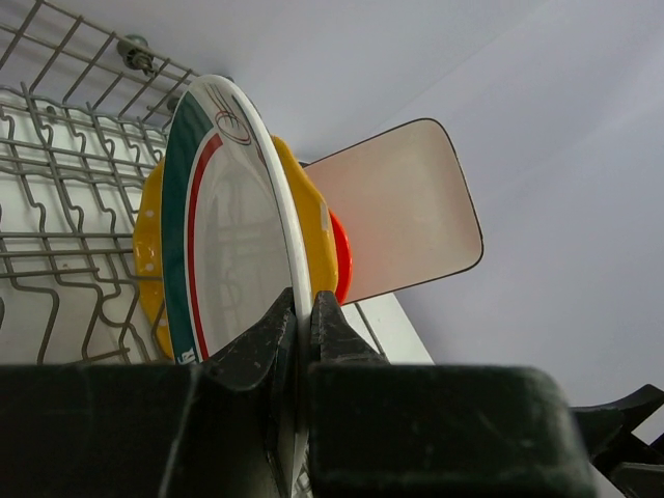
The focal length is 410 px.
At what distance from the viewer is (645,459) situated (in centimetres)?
37.3

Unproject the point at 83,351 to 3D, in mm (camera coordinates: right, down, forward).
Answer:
(-168, 69, 282)

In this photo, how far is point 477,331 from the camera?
796mm

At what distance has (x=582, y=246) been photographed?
707 millimetres

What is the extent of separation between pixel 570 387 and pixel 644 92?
51.4 cm

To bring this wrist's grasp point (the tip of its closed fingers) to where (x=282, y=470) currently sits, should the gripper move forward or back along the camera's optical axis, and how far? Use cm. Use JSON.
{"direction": "back", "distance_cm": 6.6}

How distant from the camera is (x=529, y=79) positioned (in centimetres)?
71.7

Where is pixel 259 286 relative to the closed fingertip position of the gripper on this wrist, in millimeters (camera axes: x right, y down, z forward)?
(-25, -1, 45)

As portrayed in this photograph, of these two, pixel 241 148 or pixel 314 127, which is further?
pixel 314 127

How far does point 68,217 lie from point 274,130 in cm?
39.4

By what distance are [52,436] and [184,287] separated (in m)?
0.244

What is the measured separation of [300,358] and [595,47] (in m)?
0.809

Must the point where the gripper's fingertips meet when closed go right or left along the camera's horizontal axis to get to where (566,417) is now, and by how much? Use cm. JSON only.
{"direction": "right", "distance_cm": 2.4}

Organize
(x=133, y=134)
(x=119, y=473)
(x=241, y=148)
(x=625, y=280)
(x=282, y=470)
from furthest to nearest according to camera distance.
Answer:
(x=625, y=280) → (x=133, y=134) → (x=241, y=148) → (x=282, y=470) → (x=119, y=473)

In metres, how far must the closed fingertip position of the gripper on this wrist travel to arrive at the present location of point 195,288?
0.128

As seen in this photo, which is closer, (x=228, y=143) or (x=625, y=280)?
(x=228, y=143)

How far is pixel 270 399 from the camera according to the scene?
0.216 ft

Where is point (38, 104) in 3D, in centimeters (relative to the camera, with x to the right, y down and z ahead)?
(-25.6, -13.3, 36.2)

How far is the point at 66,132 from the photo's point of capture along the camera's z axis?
37.2 centimetres

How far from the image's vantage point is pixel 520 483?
2.8cm

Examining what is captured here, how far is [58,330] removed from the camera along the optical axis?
0.913 ft

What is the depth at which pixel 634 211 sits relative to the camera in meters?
0.668

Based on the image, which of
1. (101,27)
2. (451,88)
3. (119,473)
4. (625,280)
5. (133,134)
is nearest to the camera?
(119,473)

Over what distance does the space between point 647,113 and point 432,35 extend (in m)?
0.371

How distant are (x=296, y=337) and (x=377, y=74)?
2.076 ft

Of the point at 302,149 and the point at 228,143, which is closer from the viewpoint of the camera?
the point at 228,143

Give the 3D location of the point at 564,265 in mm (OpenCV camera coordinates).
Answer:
(430, 22, 721)
